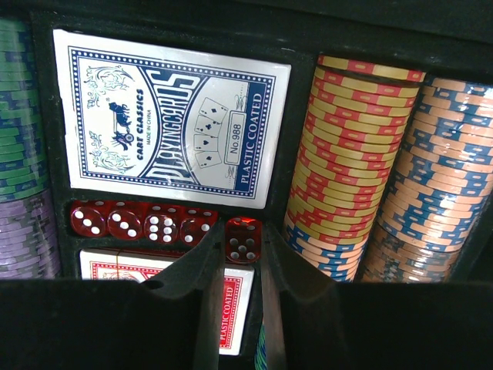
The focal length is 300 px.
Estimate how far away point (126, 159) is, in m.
0.132
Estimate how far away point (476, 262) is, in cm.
14.6
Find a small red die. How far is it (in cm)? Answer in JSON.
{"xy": [88, 213], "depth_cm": 14.3}
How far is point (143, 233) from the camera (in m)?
0.151
